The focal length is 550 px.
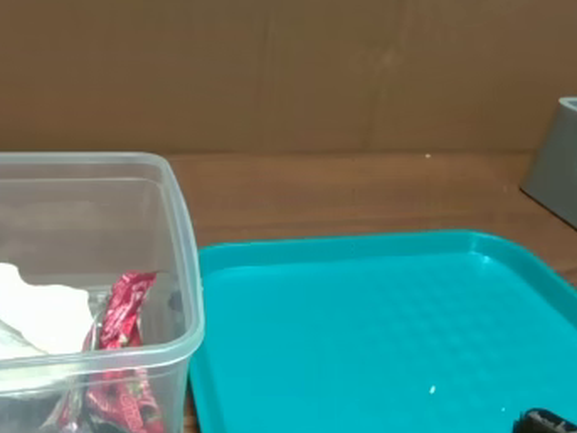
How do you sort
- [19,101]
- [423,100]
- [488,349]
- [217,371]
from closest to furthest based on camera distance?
[217,371], [488,349], [19,101], [423,100]

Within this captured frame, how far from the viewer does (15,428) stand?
0.188m

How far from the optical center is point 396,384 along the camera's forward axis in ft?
1.101

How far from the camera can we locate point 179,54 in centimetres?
55.1

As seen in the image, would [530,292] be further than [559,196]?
No

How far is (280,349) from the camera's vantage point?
0.350 metres

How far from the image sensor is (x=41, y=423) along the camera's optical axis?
0.191 m

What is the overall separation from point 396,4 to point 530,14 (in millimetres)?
164

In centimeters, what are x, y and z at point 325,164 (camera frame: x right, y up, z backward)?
(4.1, 5.8, -62.7)

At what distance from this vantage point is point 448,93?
657mm

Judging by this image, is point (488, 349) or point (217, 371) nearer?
point (217, 371)

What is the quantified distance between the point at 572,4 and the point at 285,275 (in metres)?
0.481

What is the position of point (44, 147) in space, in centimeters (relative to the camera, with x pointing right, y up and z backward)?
(-25.7, 7.3, -56.2)

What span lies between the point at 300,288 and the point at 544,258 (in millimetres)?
239

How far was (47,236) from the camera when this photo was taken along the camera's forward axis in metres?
0.339

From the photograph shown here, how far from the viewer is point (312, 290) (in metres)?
0.408

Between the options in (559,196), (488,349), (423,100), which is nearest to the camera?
(488,349)

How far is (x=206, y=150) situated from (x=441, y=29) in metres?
0.289

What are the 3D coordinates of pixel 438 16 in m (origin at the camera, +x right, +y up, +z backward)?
(0.159, 0.214, -0.603)

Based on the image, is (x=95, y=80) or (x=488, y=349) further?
(x=95, y=80)

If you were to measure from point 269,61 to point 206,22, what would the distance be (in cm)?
7.8

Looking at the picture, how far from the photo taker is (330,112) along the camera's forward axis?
62.8 centimetres

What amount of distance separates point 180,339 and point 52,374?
0.153ft
